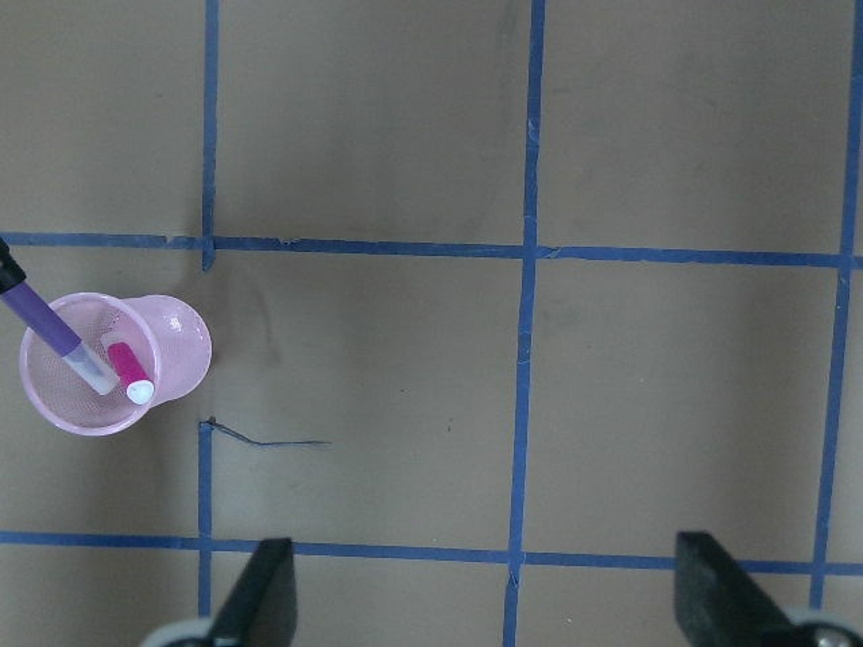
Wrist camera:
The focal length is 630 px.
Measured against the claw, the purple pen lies left.
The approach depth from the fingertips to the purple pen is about 19 cm.
